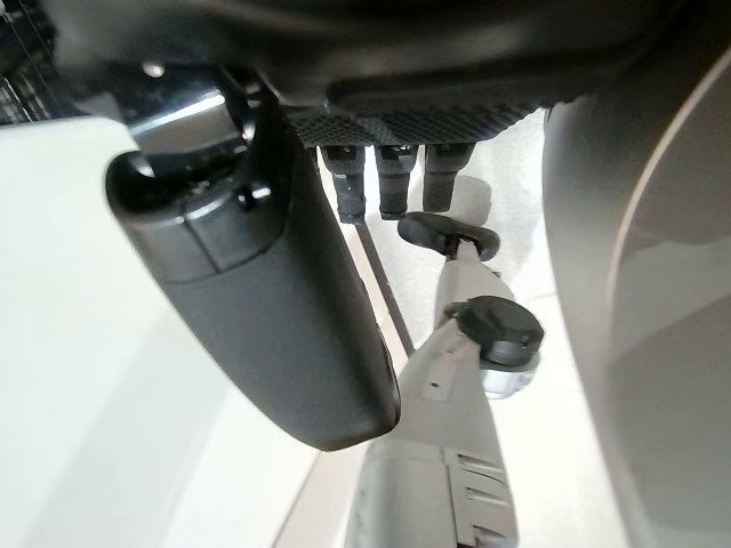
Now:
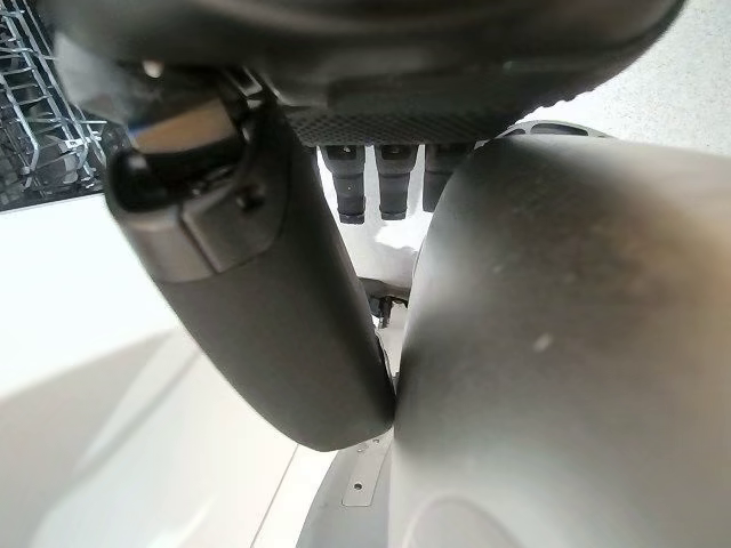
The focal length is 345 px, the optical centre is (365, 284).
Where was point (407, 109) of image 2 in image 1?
on the gripper
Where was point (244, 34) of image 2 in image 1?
on the gripper
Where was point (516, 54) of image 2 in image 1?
on the gripper
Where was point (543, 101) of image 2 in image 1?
on the gripper
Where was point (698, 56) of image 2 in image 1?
out of view
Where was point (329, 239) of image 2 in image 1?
on the gripper
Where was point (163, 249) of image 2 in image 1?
on the gripper
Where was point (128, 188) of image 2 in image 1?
on the gripper
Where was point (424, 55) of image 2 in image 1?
on the gripper
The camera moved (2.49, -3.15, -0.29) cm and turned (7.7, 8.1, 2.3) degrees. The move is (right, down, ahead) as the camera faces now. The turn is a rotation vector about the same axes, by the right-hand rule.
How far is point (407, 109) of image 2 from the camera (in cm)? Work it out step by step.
Same point in image 1: it moves with the camera, so can't triangulate
Depth ~ 6.2 cm
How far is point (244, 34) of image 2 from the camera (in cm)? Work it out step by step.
Same point in image 1: it moves with the camera, so can't triangulate
Depth ~ 4.1 cm
